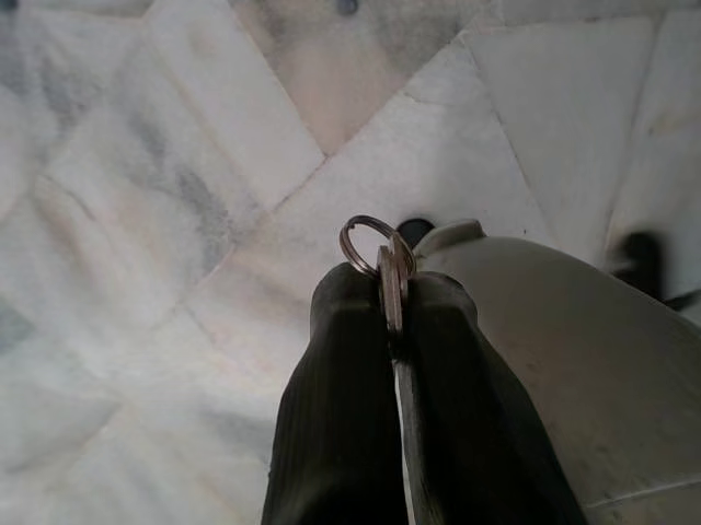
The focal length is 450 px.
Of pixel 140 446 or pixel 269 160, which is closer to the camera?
pixel 269 160

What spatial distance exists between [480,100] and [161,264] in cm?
52.5

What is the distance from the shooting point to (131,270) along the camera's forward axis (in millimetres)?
692

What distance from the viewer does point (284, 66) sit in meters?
0.608

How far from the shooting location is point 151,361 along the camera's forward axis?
72.8 cm

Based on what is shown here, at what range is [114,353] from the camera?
73.4cm

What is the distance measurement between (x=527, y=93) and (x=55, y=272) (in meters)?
0.765

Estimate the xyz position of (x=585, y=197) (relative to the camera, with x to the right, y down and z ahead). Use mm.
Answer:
(317, -88, 597)

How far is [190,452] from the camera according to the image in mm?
778

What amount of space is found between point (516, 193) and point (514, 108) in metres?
0.112

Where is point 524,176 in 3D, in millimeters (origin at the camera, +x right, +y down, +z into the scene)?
(233, -116, 599)

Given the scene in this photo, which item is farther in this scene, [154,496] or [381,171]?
[154,496]

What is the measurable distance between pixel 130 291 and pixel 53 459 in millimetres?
416

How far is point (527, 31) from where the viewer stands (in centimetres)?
57.1

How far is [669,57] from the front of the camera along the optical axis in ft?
1.846

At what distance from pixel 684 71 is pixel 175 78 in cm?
68.3

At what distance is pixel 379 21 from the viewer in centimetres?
58.6

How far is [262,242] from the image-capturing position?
0.658m

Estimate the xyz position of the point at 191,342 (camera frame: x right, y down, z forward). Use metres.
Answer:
(-0.259, 0.131, 0.708)

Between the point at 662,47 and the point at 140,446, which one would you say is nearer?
the point at 662,47

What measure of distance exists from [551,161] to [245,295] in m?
0.479
